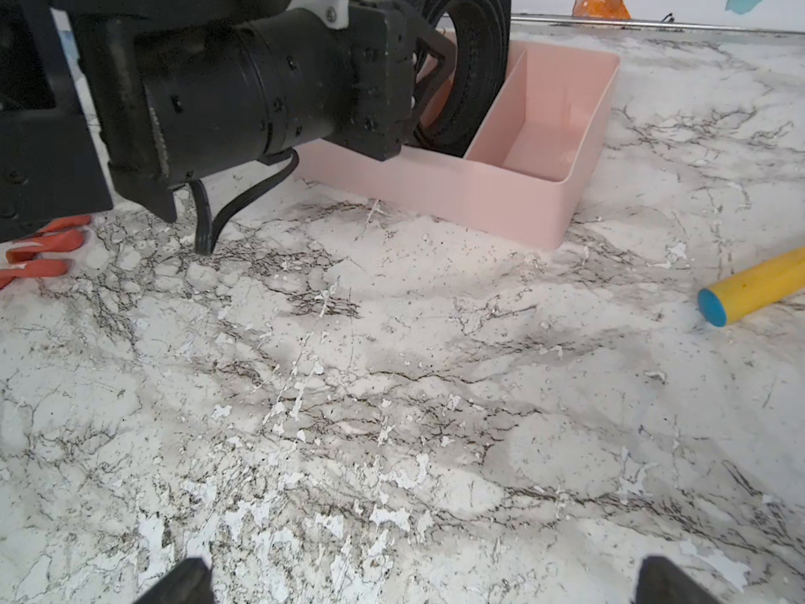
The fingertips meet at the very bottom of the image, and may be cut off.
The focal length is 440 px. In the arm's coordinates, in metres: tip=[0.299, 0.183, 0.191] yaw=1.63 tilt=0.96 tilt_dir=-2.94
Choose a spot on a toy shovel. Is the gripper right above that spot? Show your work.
Toy shovel: pixel (799, 271)
Where the gripper would land: (476, 581)
Error right in the picture ~ 0.205 m
Error up in the picture ~ 0.155 m
Picture right, in the arm's axes = (cos(yaw), sin(yaw)) = (cos(1.63), sin(1.63)) = (-0.059, 0.998)
Picture up, in the arm's axes = (-sin(yaw), cos(yaw)) = (-0.998, -0.059)
Move = error right * picture right + error up * picture up = 0.205 * (-0.059, 0.998) + 0.155 * (-0.998, -0.059) = (-0.167, 0.195) m
Goal = tip + move = (0.299, 0.183) + (-0.167, 0.195) = (0.132, 0.378) m
Distance to move = sqrt((-0.167)**2 + 0.195**2) = 0.257 m
Lined up (within 0.02 m)? 0.257 >= 0.02, so no
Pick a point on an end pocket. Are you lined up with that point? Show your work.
End pocket: pixel (547, 122)
Where the gripper would land: (476, 581)
Error right in the picture ~ 0.080 m
Error up in the picture ~ 0.313 m
Picture right, in the arm's axes = (cos(yaw), sin(yaw)) = (cos(1.63), sin(1.63)) = (-0.059, 0.998)
Picture up, in the arm's axes = (-sin(yaw), cos(yaw)) = (-0.998, -0.059)
Move = error right * picture right + error up * picture up = 0.080 * (-0.059, 0.998) + 0.313 * (-0.998, -0.059) = (-0.317, 0.061) m
Goal = tip + move = (0.299, 0.183) + (-0.317, 0.061) = (-0.018, 0.244) m
Distance to move = sqrt((-0.317)**2 + 0.061**2) = 0.323 m
Lined up (within 0.02 m)? 0.323 >= 0.02, so no
